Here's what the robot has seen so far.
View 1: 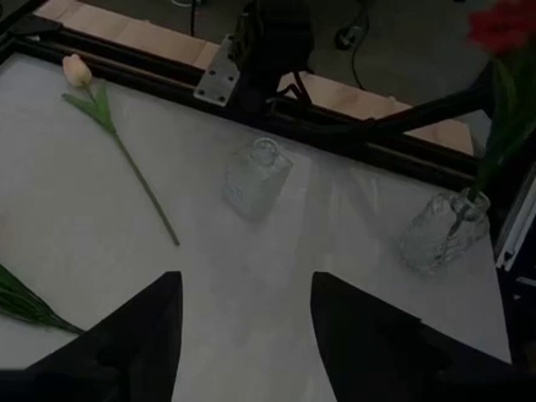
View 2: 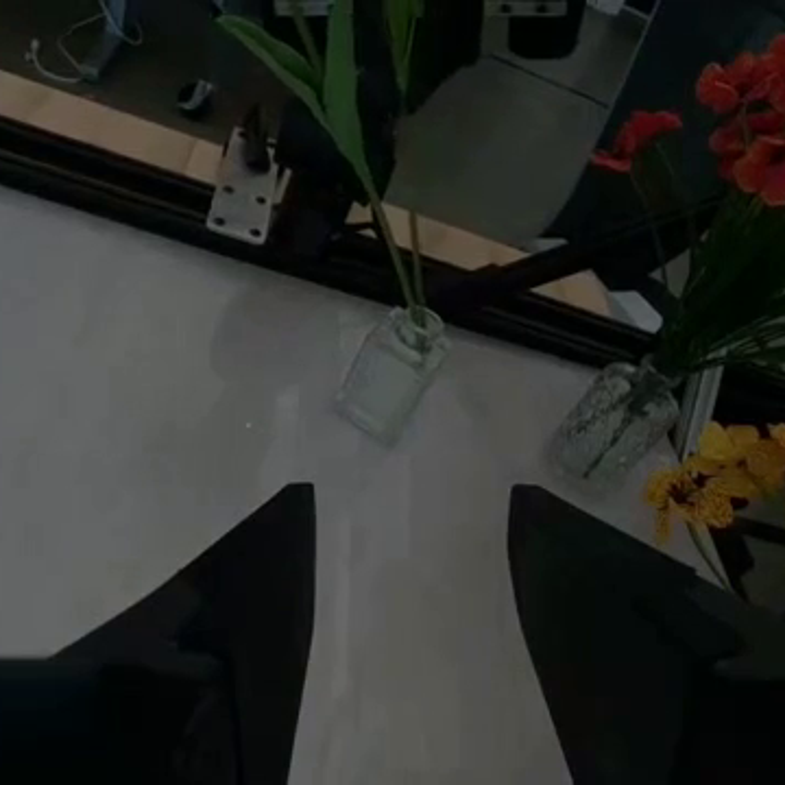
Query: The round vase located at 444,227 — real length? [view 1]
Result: My estimate is 112 mm.
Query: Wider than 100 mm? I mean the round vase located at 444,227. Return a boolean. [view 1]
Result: false
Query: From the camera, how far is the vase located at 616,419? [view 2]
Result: Somewhere near 519 mm.
